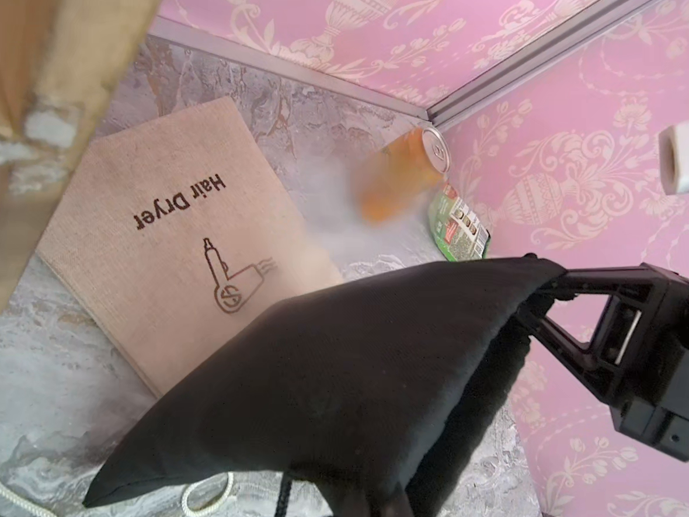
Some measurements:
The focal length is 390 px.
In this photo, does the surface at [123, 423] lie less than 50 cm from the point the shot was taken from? Yes
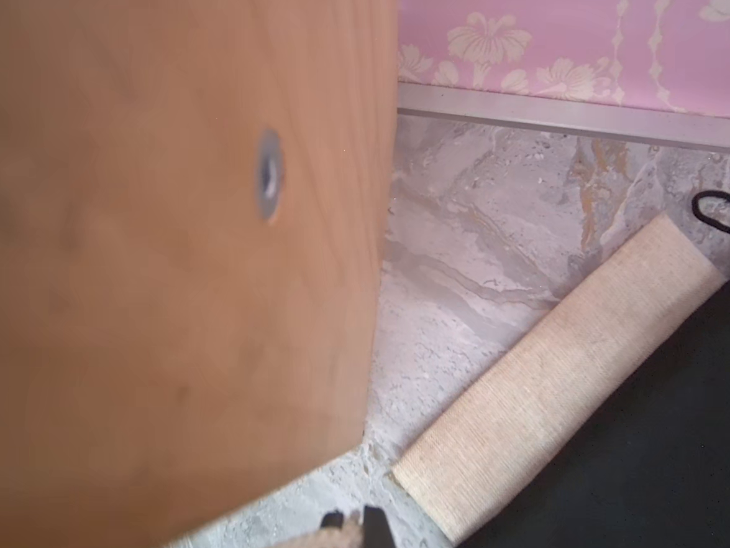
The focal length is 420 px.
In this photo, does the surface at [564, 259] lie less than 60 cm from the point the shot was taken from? Yes
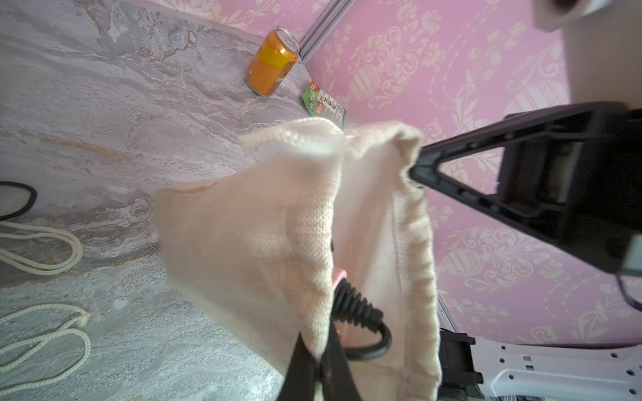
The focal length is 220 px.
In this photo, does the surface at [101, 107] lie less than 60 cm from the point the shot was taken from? Yes
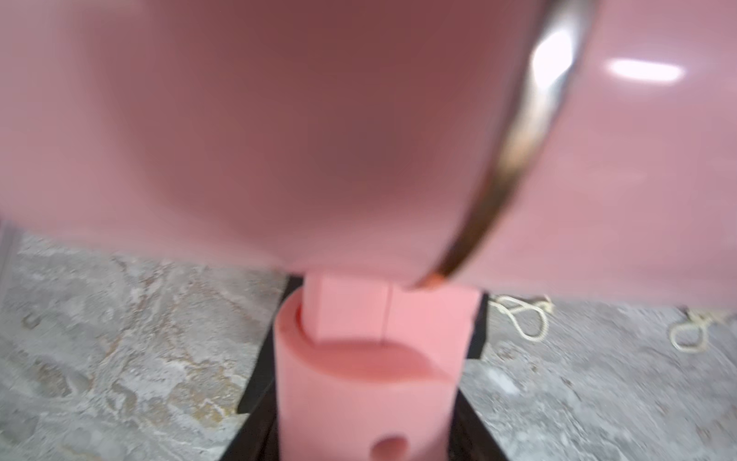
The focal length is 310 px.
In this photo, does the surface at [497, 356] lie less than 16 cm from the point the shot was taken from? No
